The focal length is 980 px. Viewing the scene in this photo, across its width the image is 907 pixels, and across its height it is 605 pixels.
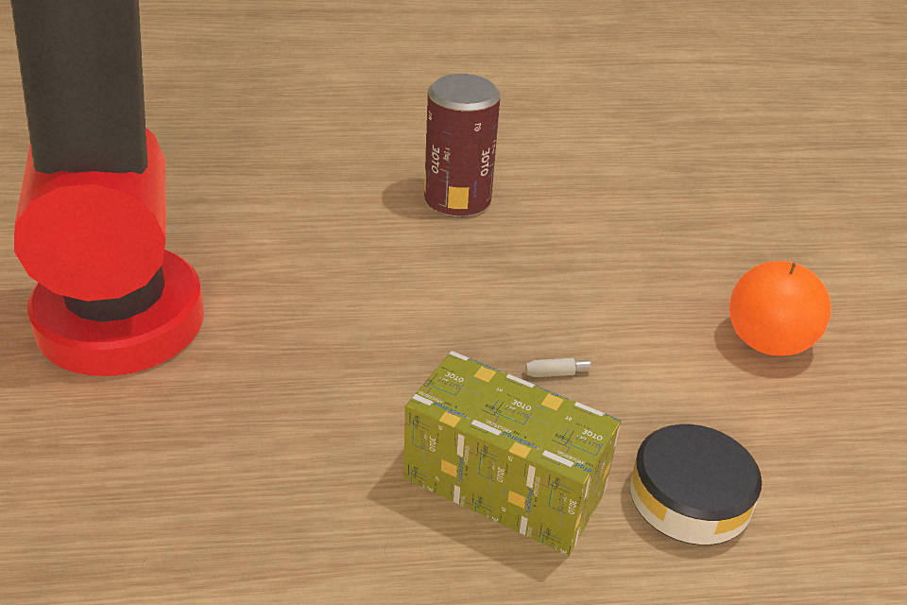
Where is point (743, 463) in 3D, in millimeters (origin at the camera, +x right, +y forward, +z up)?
(198, 669, -110)

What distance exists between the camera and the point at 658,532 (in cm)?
66.4

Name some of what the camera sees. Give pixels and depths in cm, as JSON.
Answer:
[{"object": "plug", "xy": [556, 367], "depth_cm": 76.8}, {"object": "box", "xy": [509, 450], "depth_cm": 61.6}]

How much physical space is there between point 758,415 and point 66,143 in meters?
0.539

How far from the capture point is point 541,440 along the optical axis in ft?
2.047

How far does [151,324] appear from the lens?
0.750 m

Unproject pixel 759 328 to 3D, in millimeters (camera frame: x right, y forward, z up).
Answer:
(242, 773, -21)

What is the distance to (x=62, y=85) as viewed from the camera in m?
0.625

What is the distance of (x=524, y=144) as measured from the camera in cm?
105.4

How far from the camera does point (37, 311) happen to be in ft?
2.477

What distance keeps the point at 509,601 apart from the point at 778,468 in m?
0.234

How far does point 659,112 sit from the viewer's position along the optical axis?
1122 millimetres

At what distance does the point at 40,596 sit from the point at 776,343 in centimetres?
55.8

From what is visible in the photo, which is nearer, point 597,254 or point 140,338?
point 140,338

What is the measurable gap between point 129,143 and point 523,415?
0.328 m

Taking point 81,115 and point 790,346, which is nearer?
point 81,115

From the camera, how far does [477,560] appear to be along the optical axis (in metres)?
0.640

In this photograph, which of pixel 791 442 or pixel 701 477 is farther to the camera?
pixel 791 442
